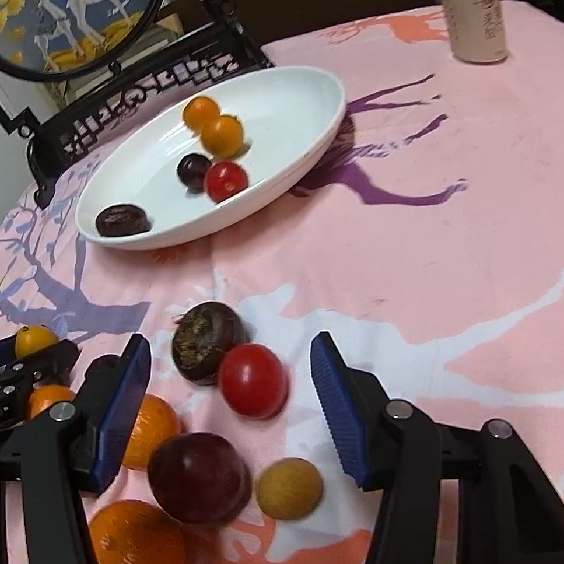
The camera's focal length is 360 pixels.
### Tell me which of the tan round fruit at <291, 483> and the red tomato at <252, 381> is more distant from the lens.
Seen from the camera, of the tan round fruit at <291, 483> and the red tomato at <252, 381> the further one is the red tomato.

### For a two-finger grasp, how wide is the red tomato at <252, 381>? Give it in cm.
Side to side, the width of the red tomato at <252, 381> is about 2.7 centimeters.

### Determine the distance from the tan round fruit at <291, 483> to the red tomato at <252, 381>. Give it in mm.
As the crow flies, the tan round fruit at <291, 483> to the red tomato at <252, 381> is 45 millimeters.

